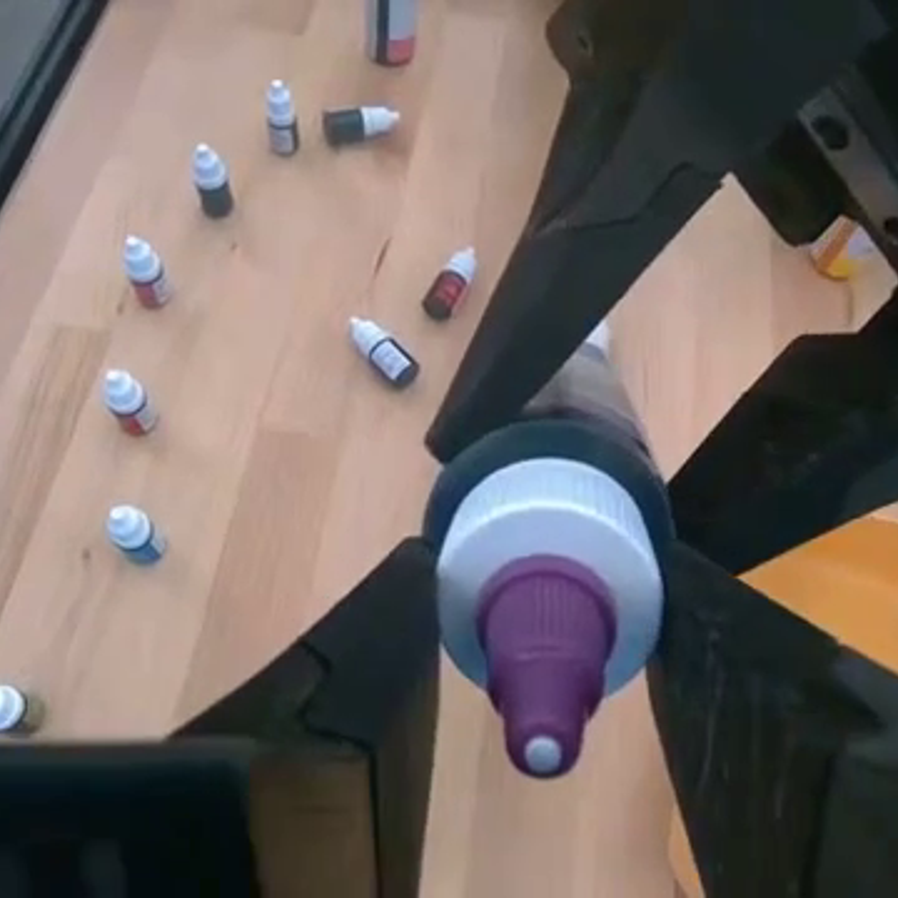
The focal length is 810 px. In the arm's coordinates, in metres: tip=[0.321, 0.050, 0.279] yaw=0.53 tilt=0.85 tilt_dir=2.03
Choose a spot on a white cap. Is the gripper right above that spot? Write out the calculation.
White cap: at (487, 540)
Where the gripper would land: (524, 582)
Offset right in the picture ≈ -0.008 m
Offset up in the picture ≈ -0.001 m
Picture right, in the arm's axes = (cos(yaw), sin(yaw)) = (cos(0.53), sin(0.53)) = (0.863, 0.506)
Picture up, in the arm's axes = (-sin(yaw), cos(yaw)) = (-0.506, 0.863)
Move = offset right · picture right + offset up · picture up = -0.008 · (0.863, 0.506) + (-0.001) · (-0.506, 0.863) = (-0.006, -0.005) m
Target = tip + move = (0.321, 0.050) + (-0.006, -0.005) = (0.315, 0.045) m
Distance to move = √((-0.006)² + (-0.005)²) = 0.008 m
Lined up (within 0.02 m)? 0.008 < 0.02, so yes
